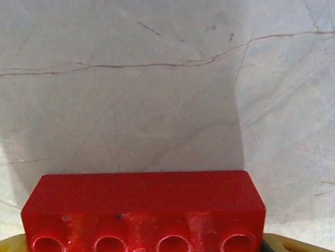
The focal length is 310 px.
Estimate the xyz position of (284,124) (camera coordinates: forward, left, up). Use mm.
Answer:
(92, -33, 0)

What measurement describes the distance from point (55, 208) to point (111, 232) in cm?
1.7

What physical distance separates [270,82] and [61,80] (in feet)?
0.187

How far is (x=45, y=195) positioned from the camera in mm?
84

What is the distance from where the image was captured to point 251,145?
94 mm

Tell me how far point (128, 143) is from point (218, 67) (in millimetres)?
33

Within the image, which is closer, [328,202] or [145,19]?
[145,19]

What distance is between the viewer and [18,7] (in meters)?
0.076

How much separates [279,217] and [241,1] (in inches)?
2.71

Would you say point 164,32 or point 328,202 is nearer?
point 164,32

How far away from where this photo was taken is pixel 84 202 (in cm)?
8.2

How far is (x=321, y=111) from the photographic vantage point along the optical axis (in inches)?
3.57

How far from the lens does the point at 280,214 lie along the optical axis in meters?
0.104

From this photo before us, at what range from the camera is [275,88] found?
8.7 cm

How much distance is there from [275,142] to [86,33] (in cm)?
6.2

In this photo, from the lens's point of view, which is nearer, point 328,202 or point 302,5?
point 302,5

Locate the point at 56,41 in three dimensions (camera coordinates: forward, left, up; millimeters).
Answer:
(80, 29, 22)

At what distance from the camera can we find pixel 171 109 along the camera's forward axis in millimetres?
88

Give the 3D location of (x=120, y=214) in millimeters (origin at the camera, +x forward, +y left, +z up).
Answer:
(77, 12, -22)

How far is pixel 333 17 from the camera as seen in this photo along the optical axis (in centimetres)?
8.1
